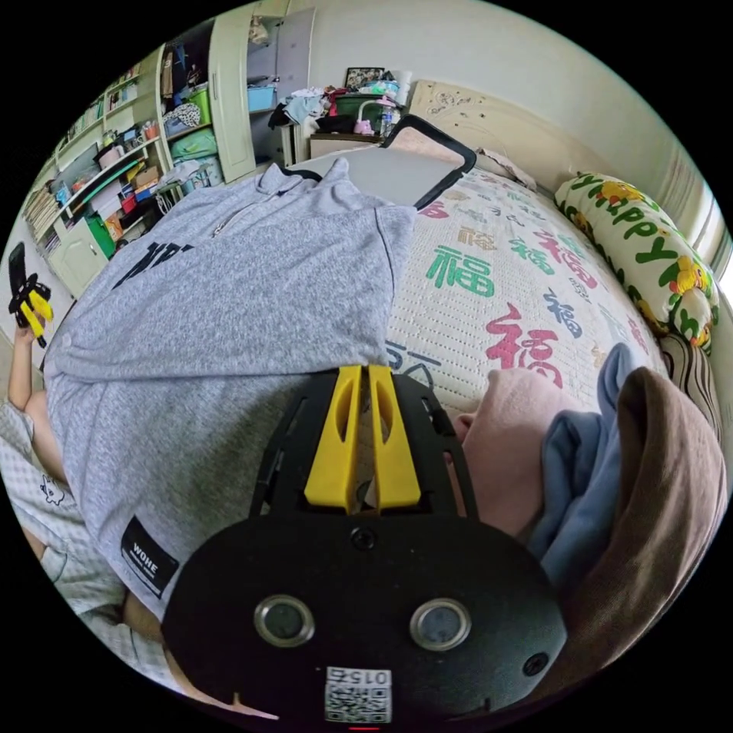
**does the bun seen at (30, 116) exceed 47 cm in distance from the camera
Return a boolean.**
Bun not visible

**How far away does point (376, 306) sit from the point where this was shot (cm)?**
21.1

**hoodie visible? Return a boolean.**
True

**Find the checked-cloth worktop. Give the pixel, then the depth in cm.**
Checked-cloth worktop not found

**What's the range from the camera to point (356, 233) (cm)?**
27.7

